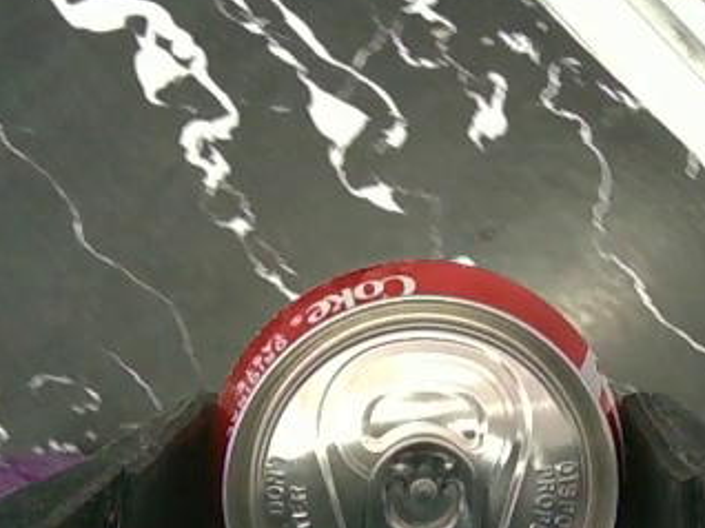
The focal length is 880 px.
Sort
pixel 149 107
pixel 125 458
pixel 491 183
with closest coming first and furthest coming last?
pixel 125 458 < pixel 491 183 < pixel 149 107

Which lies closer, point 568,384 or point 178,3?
point 568,384

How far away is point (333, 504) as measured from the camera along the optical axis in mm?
119

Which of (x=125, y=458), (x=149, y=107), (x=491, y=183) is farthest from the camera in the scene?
(x=149, y=107)

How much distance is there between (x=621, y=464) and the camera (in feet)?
0.406

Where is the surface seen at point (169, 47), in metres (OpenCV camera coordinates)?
(-0.058, -0.069, 0.297)

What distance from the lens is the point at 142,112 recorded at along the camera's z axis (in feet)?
0.967

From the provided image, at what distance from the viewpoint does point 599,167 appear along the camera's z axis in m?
0.262

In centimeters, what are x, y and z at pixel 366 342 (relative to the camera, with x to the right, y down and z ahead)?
(0.2, 1.1, 11.9)

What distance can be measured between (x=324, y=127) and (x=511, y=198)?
0.063m

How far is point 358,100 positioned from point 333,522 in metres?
0.184

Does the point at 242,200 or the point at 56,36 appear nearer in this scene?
the point at 242,200

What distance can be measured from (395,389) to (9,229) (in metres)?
0.214

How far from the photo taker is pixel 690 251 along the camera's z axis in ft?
0.829

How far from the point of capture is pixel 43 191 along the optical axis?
0.297 meters

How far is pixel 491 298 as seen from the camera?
0.396 ft

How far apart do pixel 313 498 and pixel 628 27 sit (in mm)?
213

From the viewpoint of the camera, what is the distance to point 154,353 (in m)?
0.281

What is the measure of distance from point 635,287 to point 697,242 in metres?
0.023

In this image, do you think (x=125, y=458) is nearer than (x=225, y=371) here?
Yes

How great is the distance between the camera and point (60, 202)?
29.5cm

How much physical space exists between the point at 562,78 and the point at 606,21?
0.027 meters

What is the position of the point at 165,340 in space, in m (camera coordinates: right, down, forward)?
(-0.057, 0.024, 0.281)
